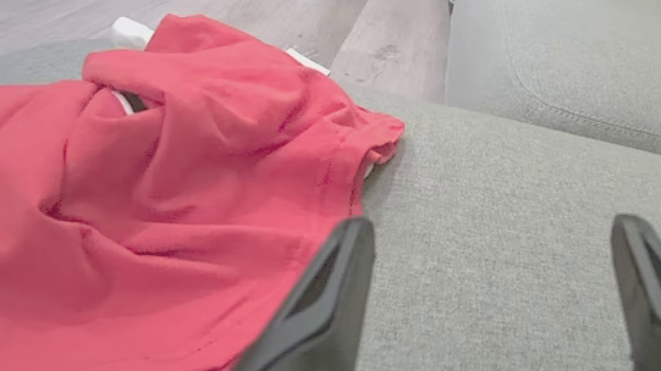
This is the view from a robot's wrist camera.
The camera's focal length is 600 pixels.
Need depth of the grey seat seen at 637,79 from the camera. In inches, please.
Close to 24.1 in.
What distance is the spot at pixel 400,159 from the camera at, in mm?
The depth is 334 mm.
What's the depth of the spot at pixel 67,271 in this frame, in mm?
Somewhere near 212 mm.
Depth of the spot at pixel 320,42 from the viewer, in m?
It's roughly 1.570 m from the lens.
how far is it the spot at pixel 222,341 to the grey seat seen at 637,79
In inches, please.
Close to 22.7 in.
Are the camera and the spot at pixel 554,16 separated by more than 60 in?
No.
